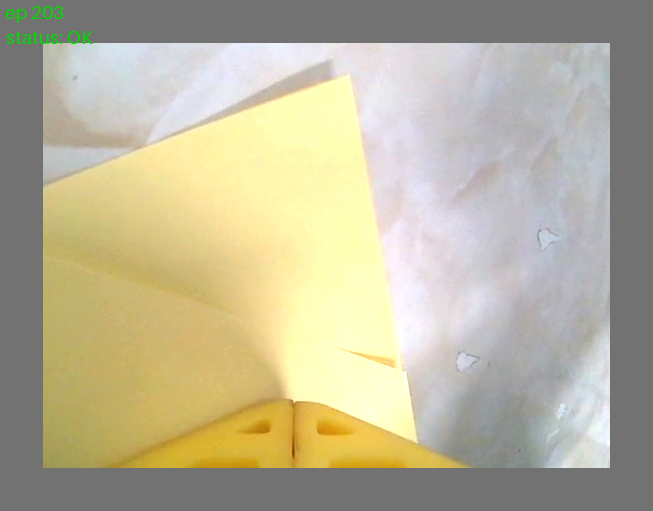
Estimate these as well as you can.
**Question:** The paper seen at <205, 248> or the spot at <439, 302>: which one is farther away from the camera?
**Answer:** The spot at <439, 302>.

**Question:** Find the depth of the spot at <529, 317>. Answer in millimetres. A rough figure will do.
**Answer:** 167 mm.

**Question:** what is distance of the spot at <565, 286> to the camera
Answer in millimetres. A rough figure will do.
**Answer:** 184 mm.

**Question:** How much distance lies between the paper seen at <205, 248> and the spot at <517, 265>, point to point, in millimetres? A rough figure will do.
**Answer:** 108 mm.

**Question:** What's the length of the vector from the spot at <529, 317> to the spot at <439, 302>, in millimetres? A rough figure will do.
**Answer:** 53 mm.

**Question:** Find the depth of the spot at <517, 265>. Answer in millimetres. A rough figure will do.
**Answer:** 155 mm.

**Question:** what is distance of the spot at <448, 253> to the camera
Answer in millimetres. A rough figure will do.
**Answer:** 127 mm.

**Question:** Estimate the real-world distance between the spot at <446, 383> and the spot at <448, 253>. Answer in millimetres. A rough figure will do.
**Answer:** 34 mm.

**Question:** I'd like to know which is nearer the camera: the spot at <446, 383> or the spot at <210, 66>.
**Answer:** The spot at <210, 66>.

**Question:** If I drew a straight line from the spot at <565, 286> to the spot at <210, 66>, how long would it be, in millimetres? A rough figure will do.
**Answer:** 152 mm.

